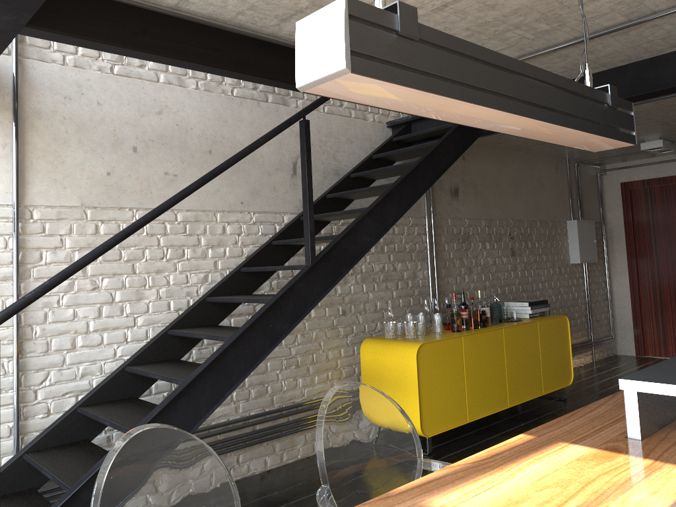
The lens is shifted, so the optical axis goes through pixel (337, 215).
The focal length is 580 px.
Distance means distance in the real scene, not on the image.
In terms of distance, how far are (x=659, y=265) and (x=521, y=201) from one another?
2331 millimetres

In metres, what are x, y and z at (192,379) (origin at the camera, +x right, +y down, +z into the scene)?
(-0.64, 0.72, 2.57)

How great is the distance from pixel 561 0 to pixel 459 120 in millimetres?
1798

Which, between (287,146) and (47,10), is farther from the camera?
(287,146)

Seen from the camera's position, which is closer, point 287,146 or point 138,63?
point 138,63

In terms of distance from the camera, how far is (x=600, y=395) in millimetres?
5450

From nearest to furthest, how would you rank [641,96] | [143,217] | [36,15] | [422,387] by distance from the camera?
[36,15] < [143,217] < [641,96] < [422,387]

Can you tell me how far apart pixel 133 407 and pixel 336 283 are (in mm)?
1187

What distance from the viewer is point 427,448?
4012mm

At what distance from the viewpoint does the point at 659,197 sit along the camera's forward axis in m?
7.28

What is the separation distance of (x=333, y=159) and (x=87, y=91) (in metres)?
1.86

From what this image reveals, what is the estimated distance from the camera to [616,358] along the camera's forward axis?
7.32 meters

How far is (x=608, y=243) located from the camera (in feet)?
25.2

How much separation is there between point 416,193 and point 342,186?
0.71 metres

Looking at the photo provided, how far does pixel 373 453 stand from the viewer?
6.09 feet

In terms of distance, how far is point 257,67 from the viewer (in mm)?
2839

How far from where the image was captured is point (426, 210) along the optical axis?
5.20m

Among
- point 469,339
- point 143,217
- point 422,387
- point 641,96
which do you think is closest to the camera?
point 143,217

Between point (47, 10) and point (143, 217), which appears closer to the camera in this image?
point (47, 10)

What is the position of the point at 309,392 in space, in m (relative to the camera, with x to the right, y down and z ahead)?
(-0.20, 1.26, 4.16)

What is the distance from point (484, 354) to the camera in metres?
4.53

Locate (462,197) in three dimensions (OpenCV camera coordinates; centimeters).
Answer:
(120, -18, 562)

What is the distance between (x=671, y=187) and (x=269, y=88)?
5.51 m
